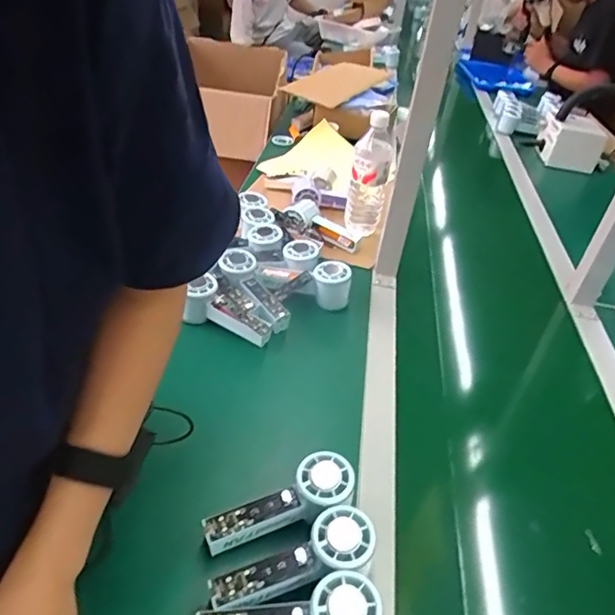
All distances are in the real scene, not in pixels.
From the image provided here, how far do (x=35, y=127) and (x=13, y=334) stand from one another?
10.2cm

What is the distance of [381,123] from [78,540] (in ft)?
2.483

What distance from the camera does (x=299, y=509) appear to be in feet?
1.651

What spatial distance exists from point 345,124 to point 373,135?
14.85 inches

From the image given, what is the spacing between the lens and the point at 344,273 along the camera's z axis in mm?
777

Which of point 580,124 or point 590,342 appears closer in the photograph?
point 590,342

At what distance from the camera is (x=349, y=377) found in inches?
27.81

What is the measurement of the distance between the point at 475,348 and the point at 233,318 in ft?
4.515

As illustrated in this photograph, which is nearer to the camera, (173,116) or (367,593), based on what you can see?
(173,116)

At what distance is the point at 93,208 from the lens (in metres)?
0.258

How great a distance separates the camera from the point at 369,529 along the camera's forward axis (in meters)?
0.468

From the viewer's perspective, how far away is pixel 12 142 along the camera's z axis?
20.3 cm

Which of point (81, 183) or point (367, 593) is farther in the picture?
point (367, 593)

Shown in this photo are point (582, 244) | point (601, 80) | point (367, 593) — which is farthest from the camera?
point (601, 80)

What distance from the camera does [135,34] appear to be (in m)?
0.222

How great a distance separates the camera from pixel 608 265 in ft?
3.656

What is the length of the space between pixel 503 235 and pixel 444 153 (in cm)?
124.1

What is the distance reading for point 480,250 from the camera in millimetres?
1670

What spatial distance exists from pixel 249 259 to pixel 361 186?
0.884ft

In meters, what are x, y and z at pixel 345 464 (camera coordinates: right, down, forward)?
(0.039, 0.159, 0.523)

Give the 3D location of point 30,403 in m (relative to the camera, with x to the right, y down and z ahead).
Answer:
(-0.149, 0.052, 0.278)

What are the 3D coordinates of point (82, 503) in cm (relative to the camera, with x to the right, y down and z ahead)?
(-15.8, 13.7, 36.1)

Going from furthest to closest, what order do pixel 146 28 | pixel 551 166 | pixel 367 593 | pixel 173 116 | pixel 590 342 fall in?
1. pixel 551 166
2. pixel 590 342
3. pixel 367 593
4. pixel 173 116
5. pixel 146 28
